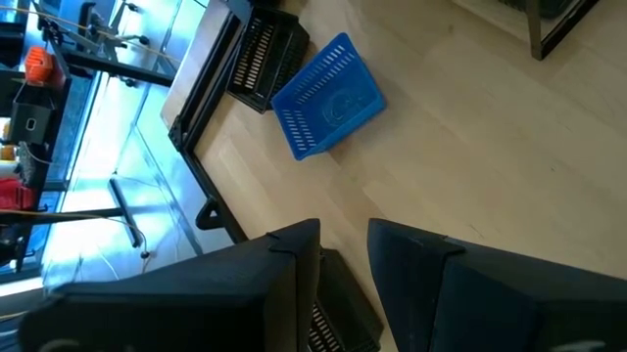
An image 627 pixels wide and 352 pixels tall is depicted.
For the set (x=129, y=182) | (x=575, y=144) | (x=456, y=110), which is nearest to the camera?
(x=575, y=144)

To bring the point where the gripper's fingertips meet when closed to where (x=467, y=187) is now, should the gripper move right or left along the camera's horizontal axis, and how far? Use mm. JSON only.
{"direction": "right", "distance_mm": 169}

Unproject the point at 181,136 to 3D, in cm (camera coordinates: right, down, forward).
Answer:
(-31.5, -10.2, 74.1)

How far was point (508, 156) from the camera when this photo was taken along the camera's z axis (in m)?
0.349

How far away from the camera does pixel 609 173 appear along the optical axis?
0.297 m

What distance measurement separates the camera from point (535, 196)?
1.088 feet

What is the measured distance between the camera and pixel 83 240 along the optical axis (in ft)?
12.257

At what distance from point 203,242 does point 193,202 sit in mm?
316

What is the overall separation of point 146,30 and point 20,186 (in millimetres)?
1674

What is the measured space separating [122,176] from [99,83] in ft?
3.518

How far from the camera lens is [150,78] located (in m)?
2.330

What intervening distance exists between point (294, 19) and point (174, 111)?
0.429 m

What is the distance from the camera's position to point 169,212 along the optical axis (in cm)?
262.3

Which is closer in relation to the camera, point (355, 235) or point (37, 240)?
point (355, 235)

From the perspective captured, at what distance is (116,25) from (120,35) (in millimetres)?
123

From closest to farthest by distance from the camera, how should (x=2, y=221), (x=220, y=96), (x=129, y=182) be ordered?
(x=220, y=96) < (x=2, y=221) < (x=129, y=182)

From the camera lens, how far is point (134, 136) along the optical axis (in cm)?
309.9

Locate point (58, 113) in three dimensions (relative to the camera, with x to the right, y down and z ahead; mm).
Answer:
(-1517, -388, 1845)

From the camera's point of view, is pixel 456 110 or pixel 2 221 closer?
pixel 456 110

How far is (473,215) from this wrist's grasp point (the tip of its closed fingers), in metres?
0.314

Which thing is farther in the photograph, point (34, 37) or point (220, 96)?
point (34, 37)

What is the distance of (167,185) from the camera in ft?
8.776

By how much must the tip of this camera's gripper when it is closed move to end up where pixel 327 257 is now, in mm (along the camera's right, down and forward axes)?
(7, 101, 380)

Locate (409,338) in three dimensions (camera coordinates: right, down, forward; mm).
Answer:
(22, 37, 73)

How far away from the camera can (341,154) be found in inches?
19.40

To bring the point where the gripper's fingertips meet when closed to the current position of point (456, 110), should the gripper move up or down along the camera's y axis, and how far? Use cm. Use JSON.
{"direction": "up", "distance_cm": 10.3}

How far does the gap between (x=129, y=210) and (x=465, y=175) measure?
3.441 metres
